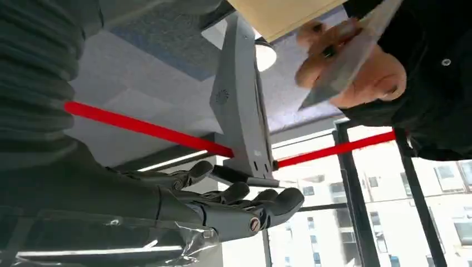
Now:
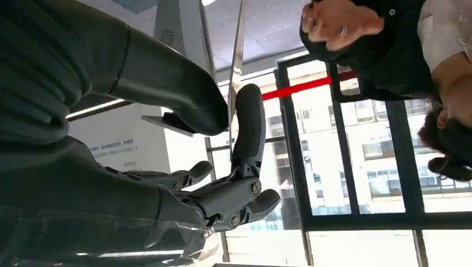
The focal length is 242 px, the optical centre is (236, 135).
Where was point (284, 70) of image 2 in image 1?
[344, 132]
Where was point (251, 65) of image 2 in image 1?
[308, 127]
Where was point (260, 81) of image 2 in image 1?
[318, 143]
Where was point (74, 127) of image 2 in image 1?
hidden
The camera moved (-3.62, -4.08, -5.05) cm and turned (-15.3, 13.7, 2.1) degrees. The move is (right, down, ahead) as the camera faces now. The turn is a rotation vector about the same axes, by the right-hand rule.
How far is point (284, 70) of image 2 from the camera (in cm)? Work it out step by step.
Same point in image 1: (344, 132)
Lens distortion: small
Corrected for the turn = (344, 132) rotated by (15.3, -13.7, -2.1) degrees = (281, 65)
Parallax in y = 65 - 70 = -5 px, too small to triangulate
Depth by eye ≈ 334.9 cm
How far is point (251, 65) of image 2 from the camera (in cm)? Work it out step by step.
Same point in image 1: (308, 127)
Lens distortion: small
Corrected for the turn = (308, 127) rotated by (15.3, -13.7, -2.1) degrees = (248, 60)
Parallax in y = 60 - 65 = -5 px, too small to triangulate
Depth by eye ≈ 337.9 cm
